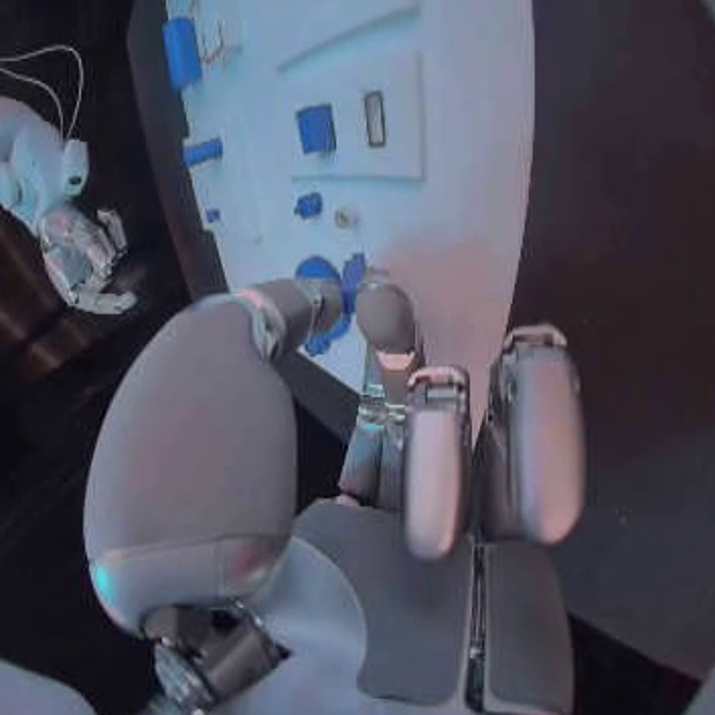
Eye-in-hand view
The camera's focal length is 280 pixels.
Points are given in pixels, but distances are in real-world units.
* **point-to-point distance the spot at 333,77–the spot at 355,39:** 2.3 centimeters
* **the spot at 254,59 camera range:** 15.3 centimeters
* **straight-line distance the spot at 472,298 to the spot at 323,61:** 14.3 centimeters
* **the spot at 438,310 camera range:** 16.7 centimeters
* **3D dist the spot at 438,310 to the spot at 254,59:** 20.7 centimeters
